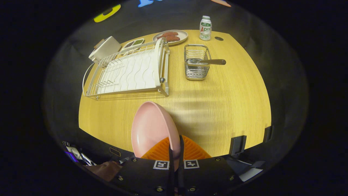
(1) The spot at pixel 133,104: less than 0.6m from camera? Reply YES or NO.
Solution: YES
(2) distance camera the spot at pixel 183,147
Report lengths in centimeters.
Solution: approximately 9.5cm
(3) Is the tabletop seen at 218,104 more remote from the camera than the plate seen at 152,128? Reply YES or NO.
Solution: YES
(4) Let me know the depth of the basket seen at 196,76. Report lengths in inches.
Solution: approximately 10.9in
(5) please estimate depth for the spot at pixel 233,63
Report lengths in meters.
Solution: approximately 0.300m
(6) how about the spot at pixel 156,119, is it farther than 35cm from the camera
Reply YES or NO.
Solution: NO
